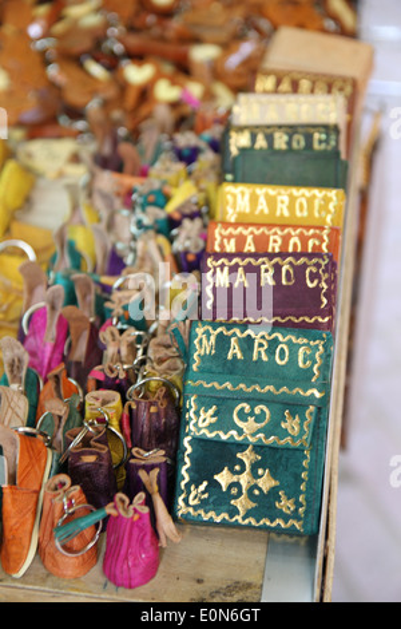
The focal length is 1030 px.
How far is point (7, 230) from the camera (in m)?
0.729
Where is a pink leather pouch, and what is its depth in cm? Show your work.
Position in the image: (130, 544)
Endpoints: (130, 588), (137, 494)
Size in pixels = sqrt((137 - 130)^2 + (588 - 494)^2) = 94 px
Real size ≈ 4.7 cm
Depth = focal length * real size / size in pixels = 1030 * 4.7 / 94 = 51.5 cm
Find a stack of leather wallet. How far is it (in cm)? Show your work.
Position in the image: (268, 311)
Endpoints: (243, 523), (296, 74)
Size in pixels = sqrt((296 - 243)^2 + (523 - 74)^2) = 452 px
Real size ≈ 24.7 cm
Depth = focal length * real size / size in pixels = 1030 * 24.7 / 452 = 56.3 cm
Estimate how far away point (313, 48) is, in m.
0.828
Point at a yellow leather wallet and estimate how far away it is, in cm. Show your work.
Position in the image: (281, 205)
Endpoints: (218, 202), (344, 208)
Size in pixels = sqrt((344 - 218)^2 + (208 - 202)^2) = 126 px
Real size ≈ 7.7 cm
Depth = focal length * real size / size in pixels = 1030 * 7.7 / 126 = 62.9 cm
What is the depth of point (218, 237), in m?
0.607
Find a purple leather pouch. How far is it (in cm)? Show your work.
Position in the image: (270, 289)
Endpoints: (202, 285), (336, 292)
Size in pixels = sqrt((336 - 202)^2 + (292 - 285)^2) = 134 px
Real size ≈ 7.4 cm
Depth = focal length * real size / size in pixels = 1030 * 7.4 / 134 = 56.9 cm
